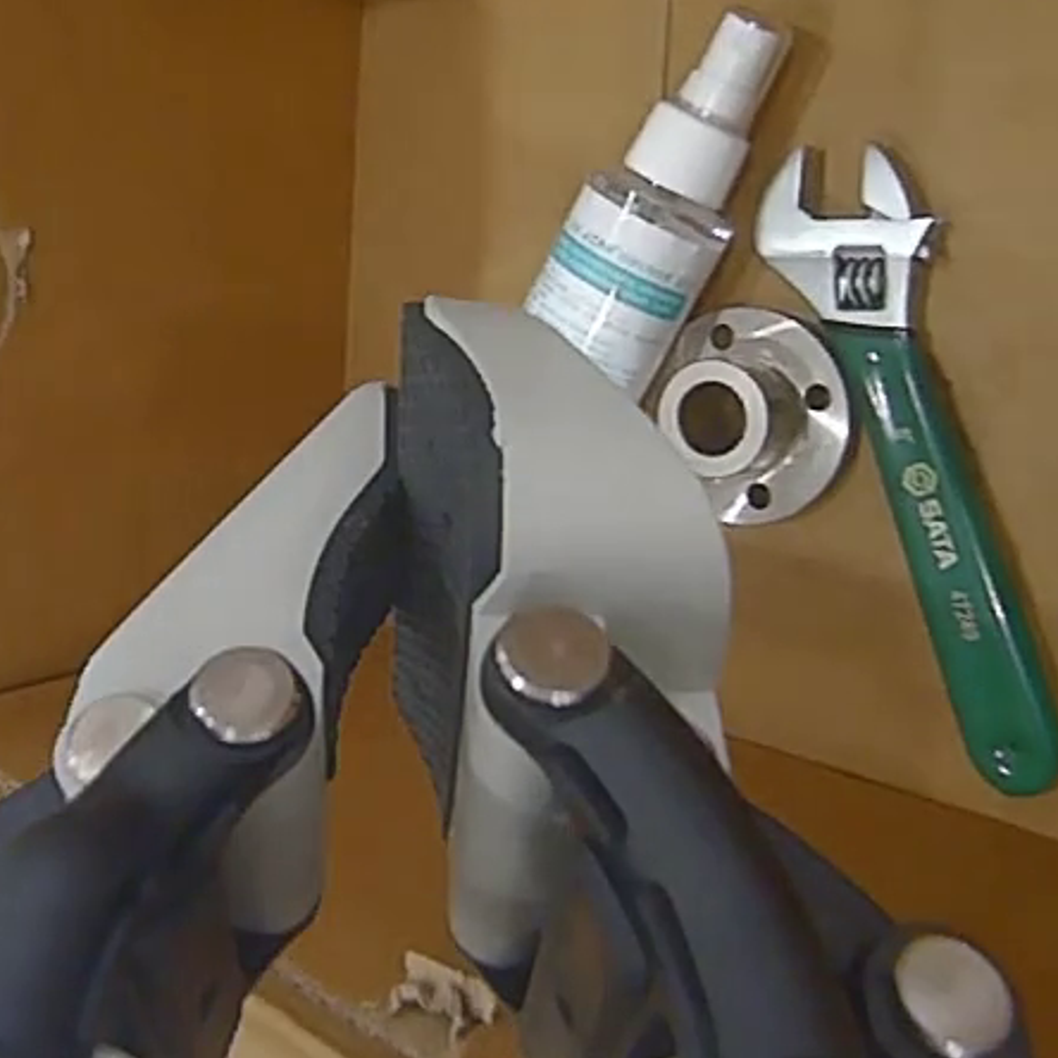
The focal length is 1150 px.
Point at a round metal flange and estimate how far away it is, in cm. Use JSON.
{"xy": [756, 413], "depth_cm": 27.3}
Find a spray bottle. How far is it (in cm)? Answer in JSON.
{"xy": [639, 249], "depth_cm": 27.7}
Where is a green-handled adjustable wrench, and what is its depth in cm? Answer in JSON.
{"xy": [851, 265], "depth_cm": 26.5}
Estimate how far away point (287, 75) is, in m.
0.357
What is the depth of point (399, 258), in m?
0.371
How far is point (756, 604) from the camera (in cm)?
29.8
